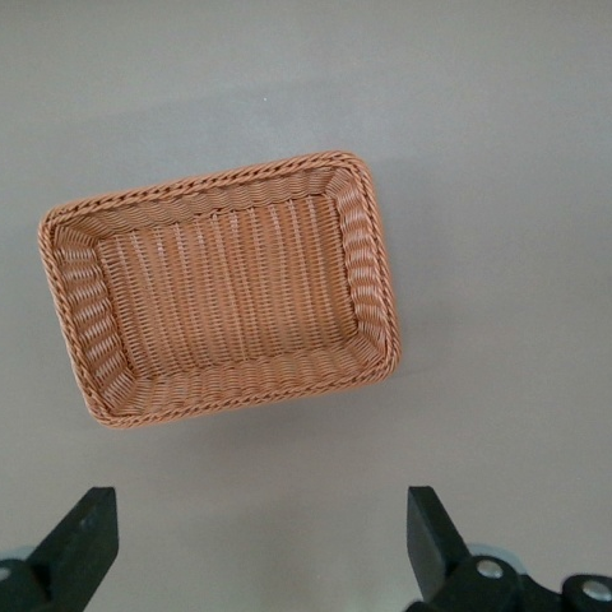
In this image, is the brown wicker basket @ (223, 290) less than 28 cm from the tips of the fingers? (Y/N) N.
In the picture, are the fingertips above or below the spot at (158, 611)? Above.
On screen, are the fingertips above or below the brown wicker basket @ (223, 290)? Below.
